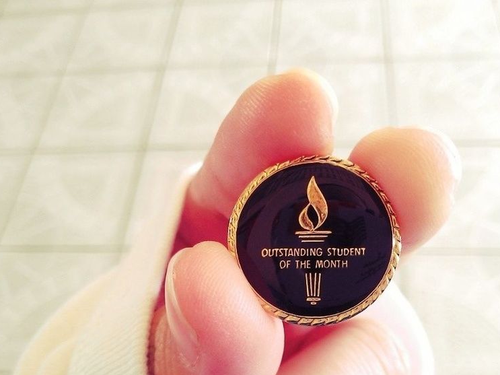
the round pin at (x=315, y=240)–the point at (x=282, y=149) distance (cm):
1.4
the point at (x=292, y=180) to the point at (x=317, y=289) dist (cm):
1.5
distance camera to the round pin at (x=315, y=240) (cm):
11.7
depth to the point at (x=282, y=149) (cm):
12.3
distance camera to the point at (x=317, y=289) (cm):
11.7
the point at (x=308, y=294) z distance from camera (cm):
11.7
